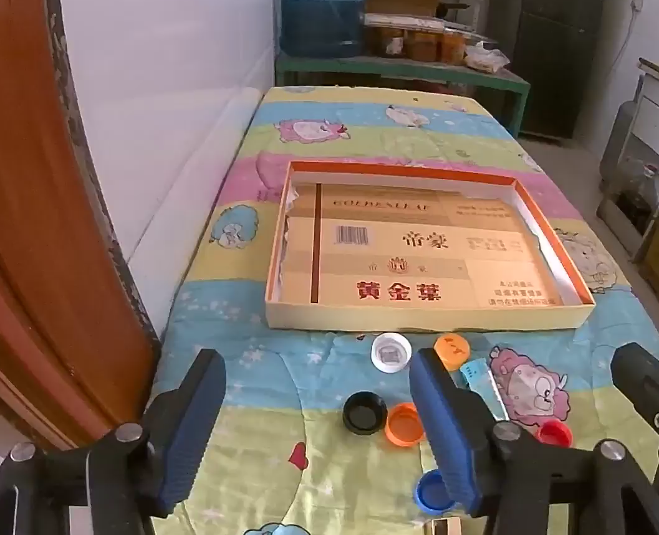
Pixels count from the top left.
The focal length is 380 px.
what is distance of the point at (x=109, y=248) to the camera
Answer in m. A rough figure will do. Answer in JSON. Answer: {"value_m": 0.22}
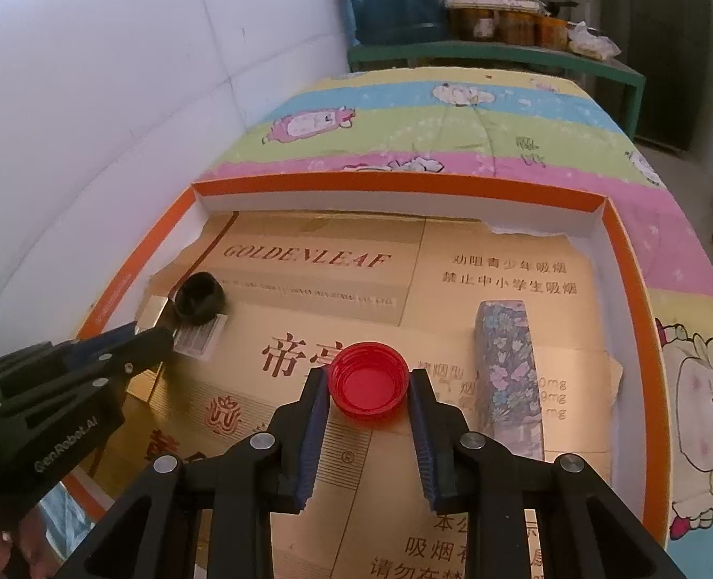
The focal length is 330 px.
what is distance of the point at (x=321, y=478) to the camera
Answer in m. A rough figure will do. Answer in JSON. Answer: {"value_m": 0.11}
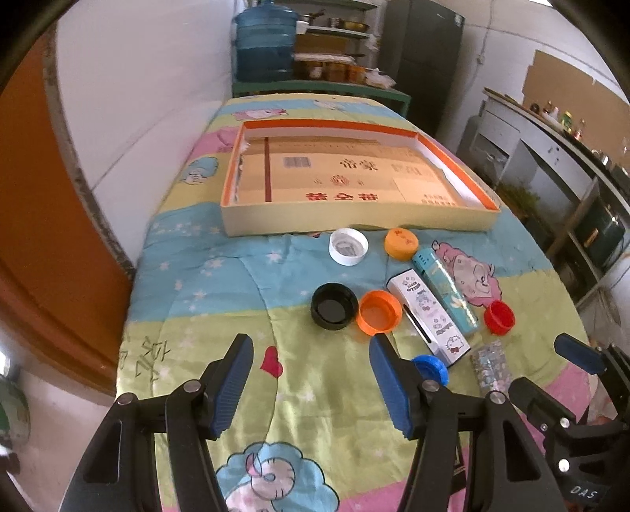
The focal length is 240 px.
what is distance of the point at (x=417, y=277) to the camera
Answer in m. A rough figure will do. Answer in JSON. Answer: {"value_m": 0.17}
